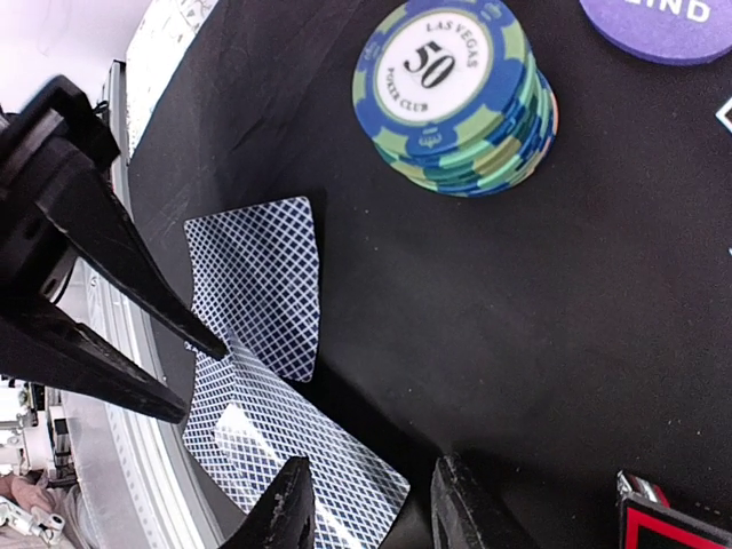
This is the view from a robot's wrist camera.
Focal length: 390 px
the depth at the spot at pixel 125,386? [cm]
It's 10 centimeters away.
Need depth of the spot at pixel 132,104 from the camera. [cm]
Close to 30 centimeters.
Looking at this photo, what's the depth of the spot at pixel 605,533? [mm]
Depth: 65 millimeters.
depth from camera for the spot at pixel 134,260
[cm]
10 centimeters from the camera.
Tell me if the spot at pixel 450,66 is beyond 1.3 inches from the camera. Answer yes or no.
yes
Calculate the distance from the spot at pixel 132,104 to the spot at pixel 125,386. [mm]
Estimated: 319 millimeters.
